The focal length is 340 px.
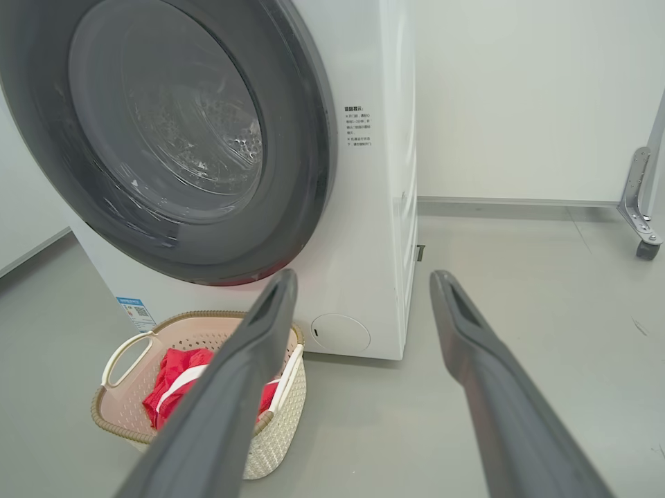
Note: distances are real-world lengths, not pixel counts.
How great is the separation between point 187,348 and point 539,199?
942mm

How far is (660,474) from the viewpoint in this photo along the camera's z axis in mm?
394

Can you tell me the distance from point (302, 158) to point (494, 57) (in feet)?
2.14

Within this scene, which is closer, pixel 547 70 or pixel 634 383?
pixel 634 383

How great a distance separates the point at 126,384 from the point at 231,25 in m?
0.50

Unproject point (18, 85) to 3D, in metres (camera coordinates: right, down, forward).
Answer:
(-0.401, -0.209, 0.448)

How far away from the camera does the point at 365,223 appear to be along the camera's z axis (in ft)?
1.48

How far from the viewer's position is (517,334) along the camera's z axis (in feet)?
2.09

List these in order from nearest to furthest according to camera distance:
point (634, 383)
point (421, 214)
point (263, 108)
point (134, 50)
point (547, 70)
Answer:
point (263, 108), point (134, 50), point (634, 383), point (547, 70), point (421, 214)

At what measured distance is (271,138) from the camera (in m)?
0.39

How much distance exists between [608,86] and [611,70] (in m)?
0.03

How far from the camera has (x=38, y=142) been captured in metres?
0.48

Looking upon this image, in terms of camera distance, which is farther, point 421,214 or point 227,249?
point 421,214

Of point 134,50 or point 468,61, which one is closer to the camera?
point 134,50

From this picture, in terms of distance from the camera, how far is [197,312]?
1.945ft

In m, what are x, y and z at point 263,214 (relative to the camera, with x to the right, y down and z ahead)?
(-0.089, -0.045, 0.448)

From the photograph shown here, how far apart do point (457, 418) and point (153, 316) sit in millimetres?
595

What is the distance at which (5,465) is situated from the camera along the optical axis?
1.769 feet

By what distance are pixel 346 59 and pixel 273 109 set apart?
89 millimetres

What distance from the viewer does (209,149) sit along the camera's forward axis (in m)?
0.49

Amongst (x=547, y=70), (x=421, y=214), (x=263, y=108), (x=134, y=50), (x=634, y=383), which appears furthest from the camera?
(x=421, y=214)

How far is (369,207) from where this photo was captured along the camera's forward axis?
0.44 meters

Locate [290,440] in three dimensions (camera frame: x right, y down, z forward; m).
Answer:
(-0.064, 0.287, 0.494)
